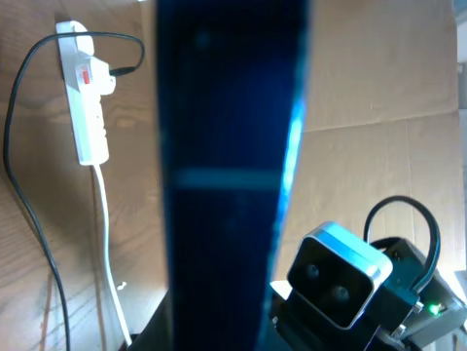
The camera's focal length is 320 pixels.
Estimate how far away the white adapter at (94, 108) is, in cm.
47.4
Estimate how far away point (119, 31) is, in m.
0.70
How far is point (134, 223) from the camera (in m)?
0.68
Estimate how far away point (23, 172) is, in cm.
35.4
